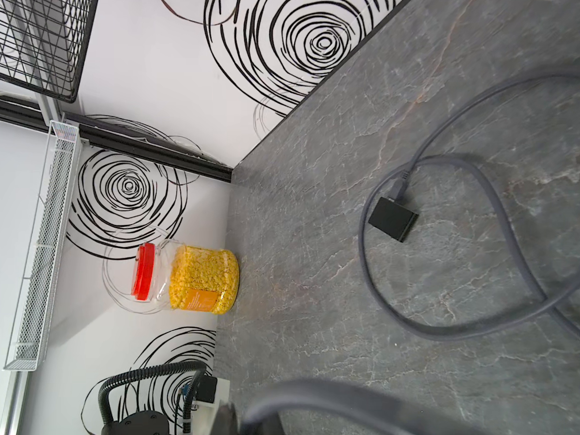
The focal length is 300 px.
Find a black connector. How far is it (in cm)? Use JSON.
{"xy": [392, 218], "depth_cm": 28.4}
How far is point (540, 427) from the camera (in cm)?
18.0
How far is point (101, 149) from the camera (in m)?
0.716
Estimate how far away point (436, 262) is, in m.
0.252
